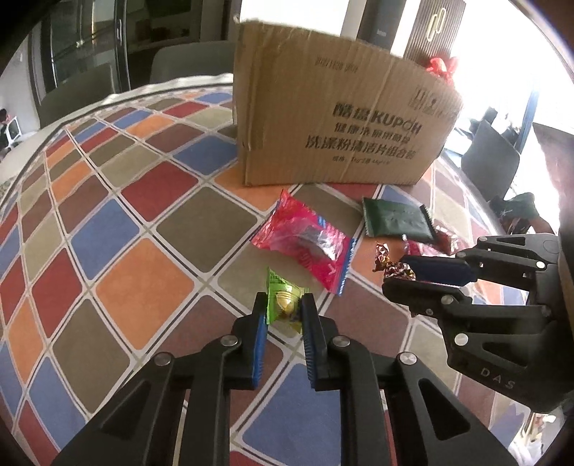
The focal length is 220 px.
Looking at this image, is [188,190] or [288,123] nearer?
[288,123]

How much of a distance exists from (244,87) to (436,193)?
11.40 inches

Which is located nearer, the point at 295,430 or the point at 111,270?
the point at 295,430

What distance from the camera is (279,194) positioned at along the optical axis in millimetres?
205

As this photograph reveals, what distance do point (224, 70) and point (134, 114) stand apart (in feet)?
1.064

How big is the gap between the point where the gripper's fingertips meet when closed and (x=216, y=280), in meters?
0.052

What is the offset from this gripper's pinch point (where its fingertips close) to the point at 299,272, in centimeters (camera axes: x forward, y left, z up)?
(3.2, -1.2, 1.3)

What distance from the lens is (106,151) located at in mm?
220

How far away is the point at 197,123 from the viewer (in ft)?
0.898

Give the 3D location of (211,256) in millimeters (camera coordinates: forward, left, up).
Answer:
(160, 54, -9)

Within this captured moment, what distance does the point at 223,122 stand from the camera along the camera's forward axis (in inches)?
11.03

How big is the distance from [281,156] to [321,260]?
0.095 metres

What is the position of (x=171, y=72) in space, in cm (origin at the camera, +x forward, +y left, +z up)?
(41.6, 31.6, 47.9)

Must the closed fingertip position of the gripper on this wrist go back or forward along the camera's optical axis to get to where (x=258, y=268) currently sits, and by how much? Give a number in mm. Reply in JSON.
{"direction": "forward", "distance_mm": 29}

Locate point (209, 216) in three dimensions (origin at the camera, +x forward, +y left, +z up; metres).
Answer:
(0.180, 0.064, 0.023)

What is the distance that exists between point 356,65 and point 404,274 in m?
0.151

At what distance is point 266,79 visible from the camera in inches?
4.54

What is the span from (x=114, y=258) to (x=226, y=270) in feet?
0.328

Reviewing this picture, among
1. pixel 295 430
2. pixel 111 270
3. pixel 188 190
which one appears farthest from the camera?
pixel 188 190

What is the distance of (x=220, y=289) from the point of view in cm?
14.7

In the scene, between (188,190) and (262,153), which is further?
(188,190)

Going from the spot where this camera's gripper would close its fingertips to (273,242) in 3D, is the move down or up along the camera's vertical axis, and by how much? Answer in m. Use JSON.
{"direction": "up", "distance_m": 0.036}

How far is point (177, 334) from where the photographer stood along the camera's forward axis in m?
0.123

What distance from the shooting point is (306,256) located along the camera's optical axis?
0.152 metres

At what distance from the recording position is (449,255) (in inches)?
7.34

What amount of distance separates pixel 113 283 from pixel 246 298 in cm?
10.8

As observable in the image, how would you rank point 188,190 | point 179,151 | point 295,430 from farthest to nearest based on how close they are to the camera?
point 179,151
point 188,190
point 295,430
